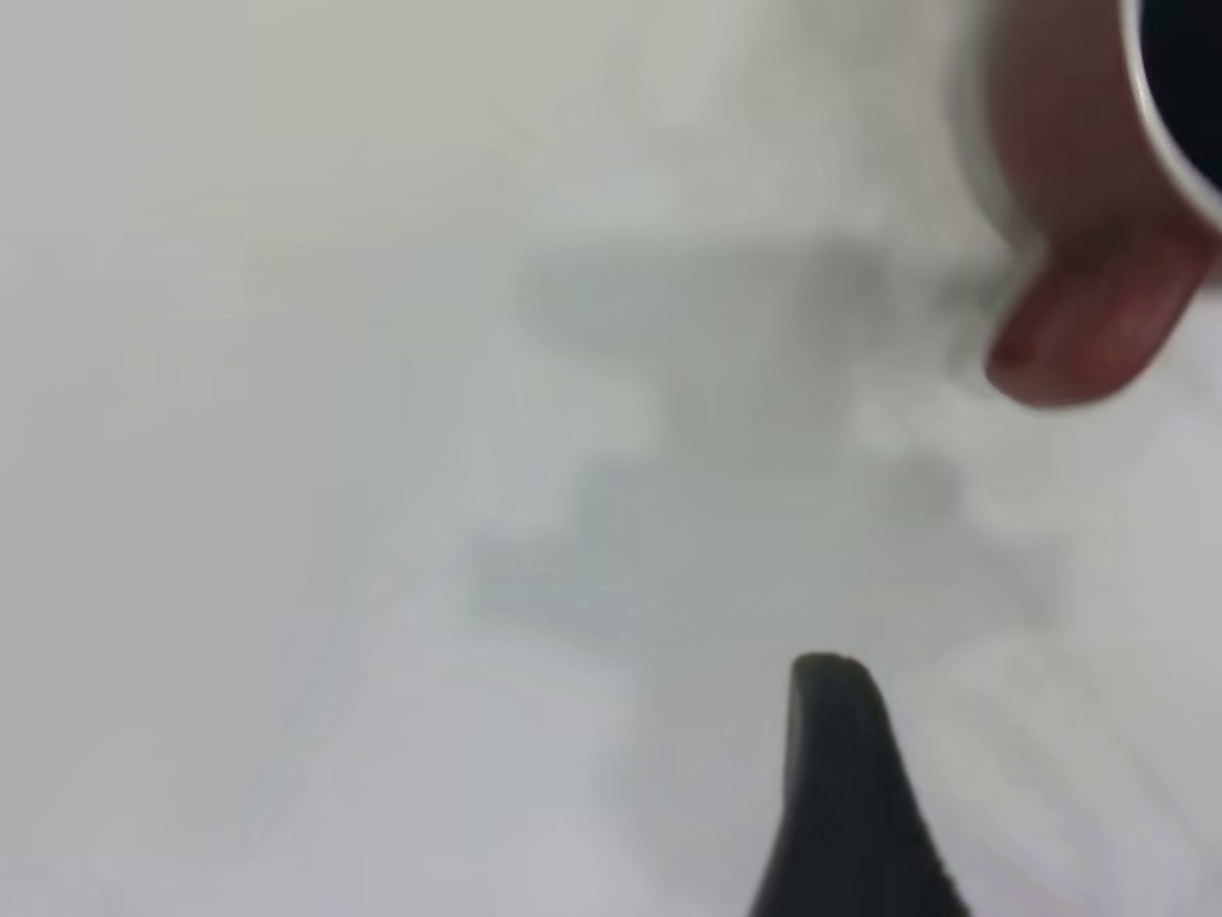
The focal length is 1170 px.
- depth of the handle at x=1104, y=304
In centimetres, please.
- 23.1 cm
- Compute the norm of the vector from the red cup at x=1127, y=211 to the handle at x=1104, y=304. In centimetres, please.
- 1.8 cm
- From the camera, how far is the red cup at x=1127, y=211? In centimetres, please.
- 22.2 cm
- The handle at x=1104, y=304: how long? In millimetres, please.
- 46 mm
